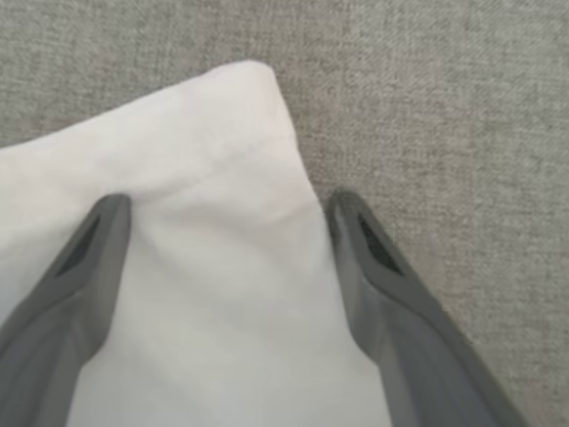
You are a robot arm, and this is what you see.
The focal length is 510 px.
1. What distance is the point at x=510, y=329 from the camera at, in metres?
The camera is 0.096m from the point at x=510, y=329.
2. What distance is the point at x=388, y=203 from the camera at, in metres?
The camera is 0.095m from the point at x=388, y=203.
3. What distance is the point at x=345, y=51 from the camera at, in metres?
The camera is 0.096m from the point at x=345, y=51.
4. What distance is the point at x=567, y=52 from the camera at, in metres?
The camera is 0.103m from the point at x=567, y=52.
5. What distance is the point at x=191, y=57 from the camera at, in metres?
The camera is 0.093m from the point at x=191, y=57.
6. What distance is the point at x=489, y=199 from the camera at, in metres?
The camera is 0.097m from the point at x=489, y=199.
7. how far away is the point at x=486, y=28 from the camera in this shot
I need it in metres.
Maybe 0.101m.
8. Based on this photo, what's the distance between the point at x=191, y=57 and the point at x=345, y=51, in metres?
Best guess: 0.029m.
